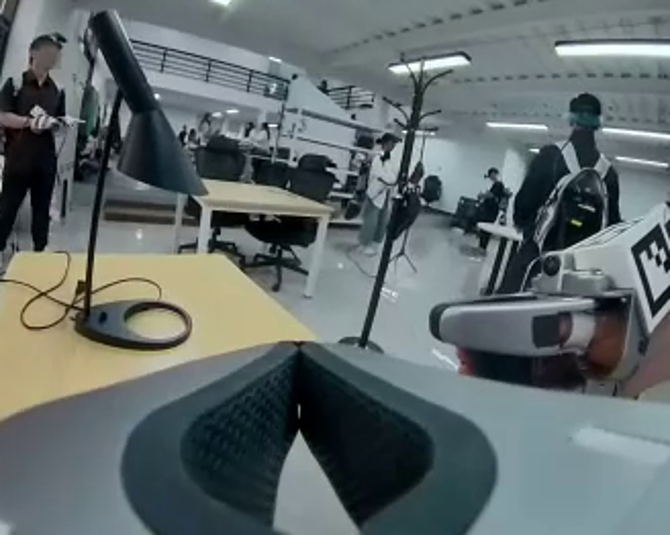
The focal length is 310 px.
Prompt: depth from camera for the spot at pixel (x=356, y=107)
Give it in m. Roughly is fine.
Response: 5.1

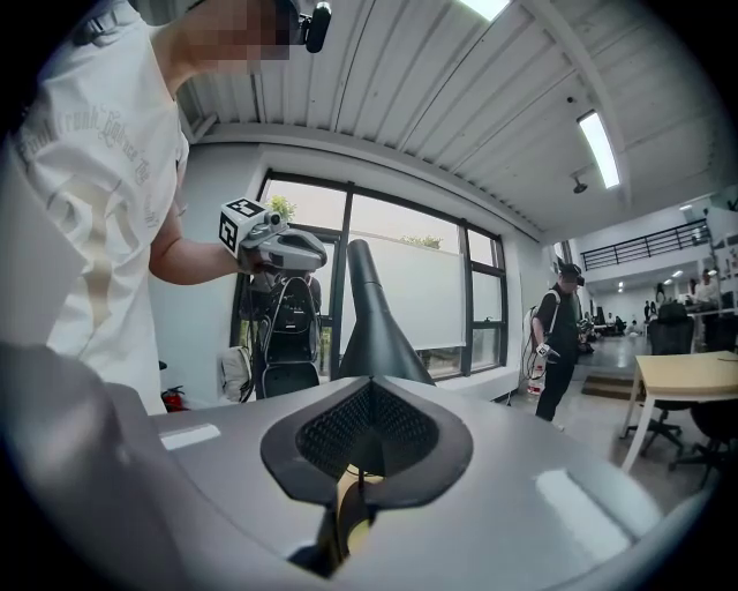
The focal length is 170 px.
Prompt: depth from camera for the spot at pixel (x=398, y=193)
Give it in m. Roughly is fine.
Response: 2.0

